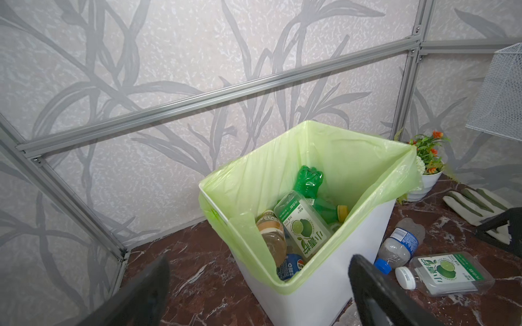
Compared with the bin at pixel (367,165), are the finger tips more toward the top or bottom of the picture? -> Bottom.
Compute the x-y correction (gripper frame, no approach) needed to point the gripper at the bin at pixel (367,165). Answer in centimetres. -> Right 20.5 centimetres, down 7.2 centimetres.
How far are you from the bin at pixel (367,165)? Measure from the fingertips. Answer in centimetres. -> 32.5 centimetres.
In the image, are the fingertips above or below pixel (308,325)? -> Above.
